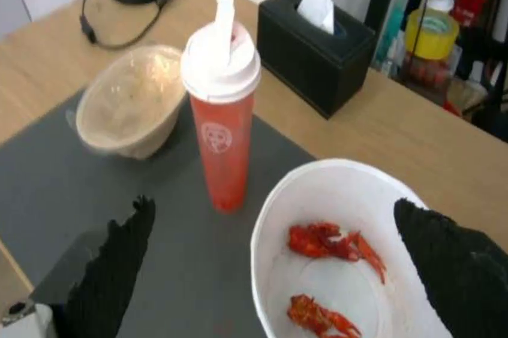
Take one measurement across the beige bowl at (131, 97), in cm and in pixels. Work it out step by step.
Real size ≈ 15.2 cm
Opposite edges: (92, 83), (178, 114)
Size in the image = sqrt((178 - 92)^2 + (114 - 83)^2) = 91 px
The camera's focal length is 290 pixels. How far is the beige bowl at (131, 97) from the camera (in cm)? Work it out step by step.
Depth = focal length * real size / size in the image = 290 * 15.2 / 91 = 48.4 cm
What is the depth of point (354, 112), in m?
0.582
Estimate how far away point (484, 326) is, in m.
0.082
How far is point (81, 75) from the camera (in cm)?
58.5
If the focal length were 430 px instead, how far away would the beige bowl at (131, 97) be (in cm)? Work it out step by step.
Depth = focal length * real size / size in the image = 430 * 15.2 / 91 = 71.8 cm
